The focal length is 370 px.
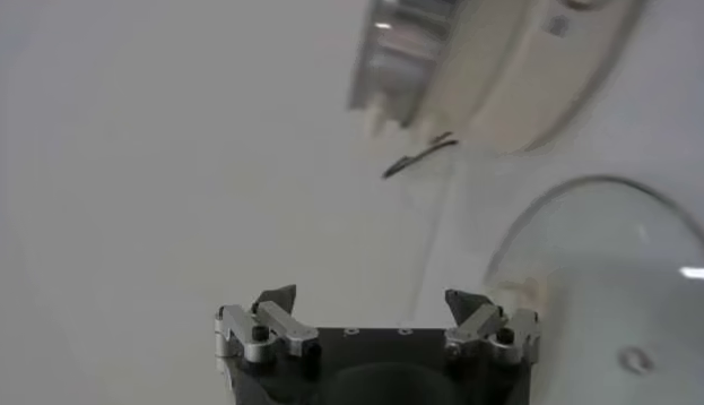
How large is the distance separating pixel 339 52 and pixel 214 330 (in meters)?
0.57

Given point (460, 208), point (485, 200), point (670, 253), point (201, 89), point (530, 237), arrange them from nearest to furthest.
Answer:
point (670, 253) → point (530, 237) → point (485, 200) → point (460, 208) → point (201, 89)

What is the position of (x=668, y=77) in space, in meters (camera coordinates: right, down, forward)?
(0.242, -0.095, 0.282)

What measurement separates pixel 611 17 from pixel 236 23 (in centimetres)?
60.7

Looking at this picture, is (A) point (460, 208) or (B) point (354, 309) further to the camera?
(B) point (354, 309)

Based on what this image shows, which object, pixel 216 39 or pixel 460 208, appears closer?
pixel 460 208

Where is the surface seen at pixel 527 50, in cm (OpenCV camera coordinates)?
(15.3, -13.3, 32.4)

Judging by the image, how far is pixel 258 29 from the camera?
27.43 inches

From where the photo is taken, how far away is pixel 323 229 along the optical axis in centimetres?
69.8

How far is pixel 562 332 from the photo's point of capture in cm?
32.7

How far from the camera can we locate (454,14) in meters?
0.31

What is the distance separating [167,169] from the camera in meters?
0.68

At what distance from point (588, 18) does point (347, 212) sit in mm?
477

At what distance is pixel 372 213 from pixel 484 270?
0.27 metres

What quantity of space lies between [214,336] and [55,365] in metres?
0.28

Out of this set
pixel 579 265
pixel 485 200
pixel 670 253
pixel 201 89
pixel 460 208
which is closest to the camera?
pixel 670 253

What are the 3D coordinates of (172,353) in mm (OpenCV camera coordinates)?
(-329, 276, 673)

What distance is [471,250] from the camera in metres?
0.54

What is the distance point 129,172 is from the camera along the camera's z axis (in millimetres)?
673

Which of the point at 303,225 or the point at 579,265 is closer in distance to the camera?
the point at 579,265

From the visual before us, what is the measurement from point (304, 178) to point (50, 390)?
592 mm

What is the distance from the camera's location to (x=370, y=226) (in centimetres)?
70.5

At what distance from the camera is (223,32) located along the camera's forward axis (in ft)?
2.26
